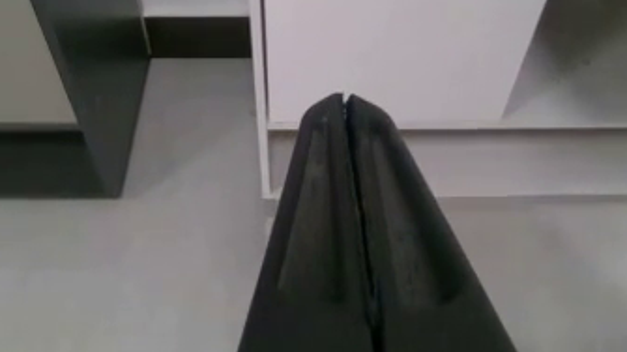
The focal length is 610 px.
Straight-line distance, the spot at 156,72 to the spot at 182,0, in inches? 3.9 in
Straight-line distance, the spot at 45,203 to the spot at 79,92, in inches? 6.7 in
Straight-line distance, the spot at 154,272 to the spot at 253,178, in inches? 5.7 in
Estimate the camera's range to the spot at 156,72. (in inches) 29.8 in
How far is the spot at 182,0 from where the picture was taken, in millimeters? 714 mm
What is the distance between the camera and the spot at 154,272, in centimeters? 58.9 cm
